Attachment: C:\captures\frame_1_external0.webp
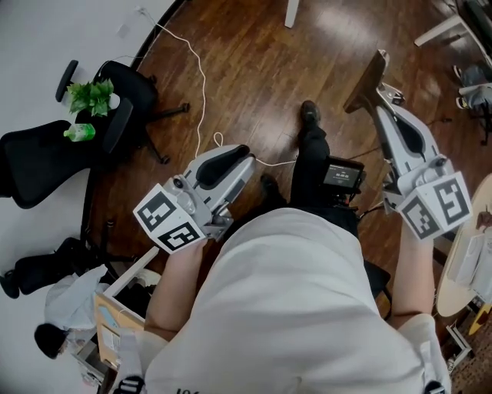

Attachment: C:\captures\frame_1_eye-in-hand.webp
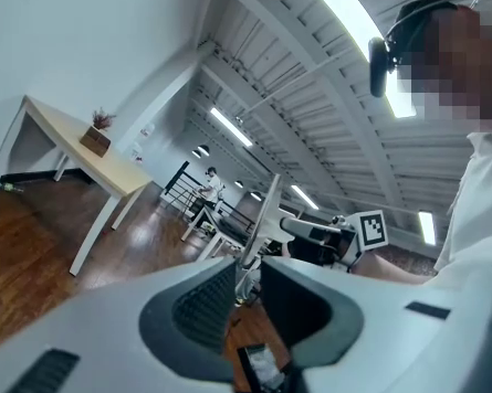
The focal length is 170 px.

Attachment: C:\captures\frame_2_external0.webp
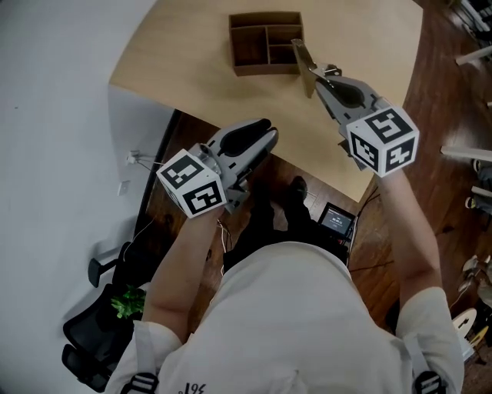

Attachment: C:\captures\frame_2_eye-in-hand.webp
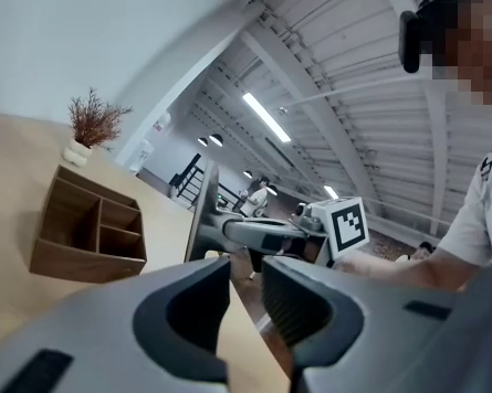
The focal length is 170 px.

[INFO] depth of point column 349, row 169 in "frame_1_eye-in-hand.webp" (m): 2.98
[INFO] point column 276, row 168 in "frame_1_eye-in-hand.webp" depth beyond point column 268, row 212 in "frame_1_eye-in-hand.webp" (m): 4.49
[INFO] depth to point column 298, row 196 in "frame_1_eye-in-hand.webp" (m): 4.46
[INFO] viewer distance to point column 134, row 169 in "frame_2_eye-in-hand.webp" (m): 1.90
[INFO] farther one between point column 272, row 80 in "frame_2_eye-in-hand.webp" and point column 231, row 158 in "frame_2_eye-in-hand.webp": point column 231, row 158 in "frame_2_eye-in-hand.webp"
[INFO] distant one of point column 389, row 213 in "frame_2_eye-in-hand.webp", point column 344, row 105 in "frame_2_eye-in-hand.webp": point column 389, row 213 in "frame_2_eye-in-hand.webp"
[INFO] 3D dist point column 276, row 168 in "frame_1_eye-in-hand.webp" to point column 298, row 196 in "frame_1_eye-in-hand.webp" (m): 1.04
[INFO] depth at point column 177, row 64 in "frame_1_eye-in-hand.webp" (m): 1.89
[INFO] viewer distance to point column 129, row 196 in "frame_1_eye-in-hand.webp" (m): 2.68
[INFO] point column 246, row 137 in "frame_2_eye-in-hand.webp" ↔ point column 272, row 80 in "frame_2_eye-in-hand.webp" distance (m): 1.93
